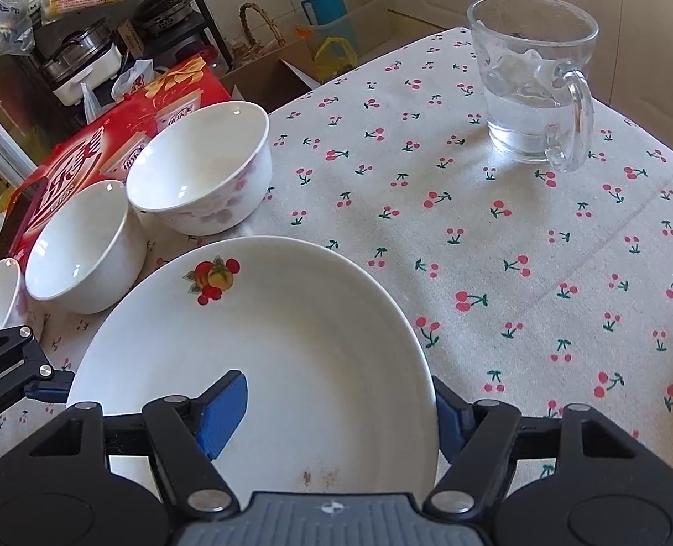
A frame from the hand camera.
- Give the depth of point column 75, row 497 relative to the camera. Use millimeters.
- 49mm.
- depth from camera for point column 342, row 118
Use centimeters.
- 32.4cm.
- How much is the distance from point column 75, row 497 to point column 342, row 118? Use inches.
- 12.7in.
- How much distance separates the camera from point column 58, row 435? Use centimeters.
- 7.0cm.
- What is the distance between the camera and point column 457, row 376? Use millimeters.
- 191mm.
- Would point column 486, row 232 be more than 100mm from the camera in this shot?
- Yes.
